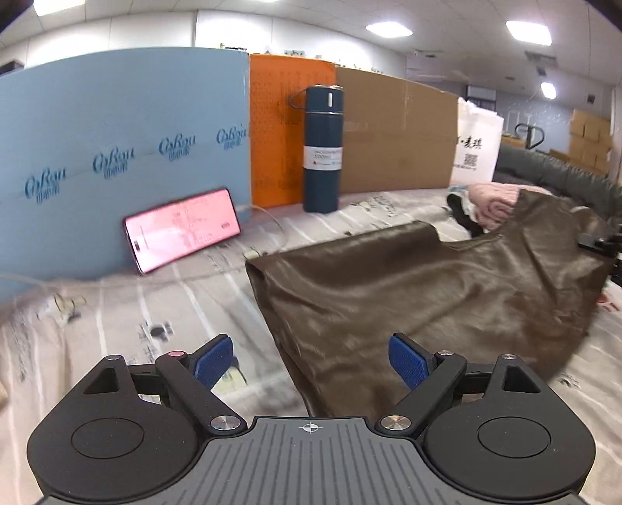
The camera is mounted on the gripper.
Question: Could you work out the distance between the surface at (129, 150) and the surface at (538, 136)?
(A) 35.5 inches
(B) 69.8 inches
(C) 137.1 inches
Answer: (C) 137.1 inches

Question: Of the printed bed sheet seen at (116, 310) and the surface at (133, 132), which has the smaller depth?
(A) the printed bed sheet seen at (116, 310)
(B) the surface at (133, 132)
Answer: (A) the printed bed sheet seen at (116, 310)

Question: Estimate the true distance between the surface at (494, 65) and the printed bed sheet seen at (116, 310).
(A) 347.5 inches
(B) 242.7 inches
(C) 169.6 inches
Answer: (B) 242.7 inches

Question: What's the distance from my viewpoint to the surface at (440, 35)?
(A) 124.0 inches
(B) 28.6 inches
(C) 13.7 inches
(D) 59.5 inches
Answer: (A) 124.0 inches

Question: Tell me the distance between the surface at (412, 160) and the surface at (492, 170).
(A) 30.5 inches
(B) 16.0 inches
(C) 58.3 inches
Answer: (B) 16.0 inches

